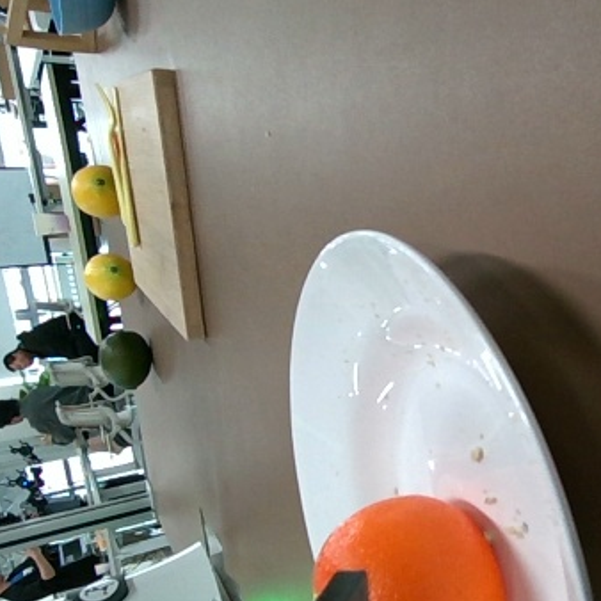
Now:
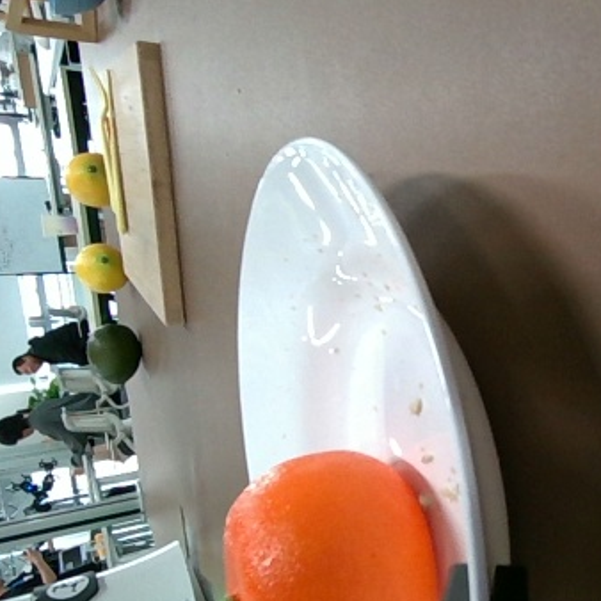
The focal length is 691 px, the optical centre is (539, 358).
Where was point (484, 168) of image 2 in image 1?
[533, 254]
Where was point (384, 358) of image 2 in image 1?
[436, 405]
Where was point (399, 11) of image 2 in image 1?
[445, 102]
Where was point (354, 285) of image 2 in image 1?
[407, 344]
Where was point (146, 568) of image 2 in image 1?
[172, 569]
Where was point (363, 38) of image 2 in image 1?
[408, 117]
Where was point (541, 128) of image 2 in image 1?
[587, 231]
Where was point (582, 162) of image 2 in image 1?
out of view
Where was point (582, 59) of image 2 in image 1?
out of view
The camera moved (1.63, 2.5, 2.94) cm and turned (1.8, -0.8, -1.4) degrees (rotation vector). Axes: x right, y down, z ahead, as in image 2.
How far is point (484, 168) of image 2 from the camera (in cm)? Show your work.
In image 1: (533, 254)
Lens distortion: small
Corrected for the turn = (533, 254) rotated by (-1.8, 0.8, 1.4) degrees = (545, 276)
Shift in y = 276 − 168 = 108 px
Pixels from centre = 276 − 358 = -82 px
Depth = (focal length × move down − pixels from centre × move ahead) ÷ shift = (691 × 2.5 − (-82) × 2.94) ÷ 108 = (1727.5 − (-241.08)) ÷ 108 = 1968.58 ÷ 108 = 18.2 cm
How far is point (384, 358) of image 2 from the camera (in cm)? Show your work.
In image 1: (436, 405)
Lens distortion: small
Corrected for the turn = (436, 405) rotated by (-1.8, 0.8, 1.4) degrees = (444, 424)
Shift in y = 424 − 358 = 66 px
Pixels from centre = 424 − 358 = 66 px
Depth = (focal length × move down − pixels from centre × move ahead) ÷ shift = (691 × 2.5 − 66 × 2.94) ÷ 66 = (1727.5 − 194.04) ÷ 66 = 1533.46 ÷ 66 = 23.2 cm
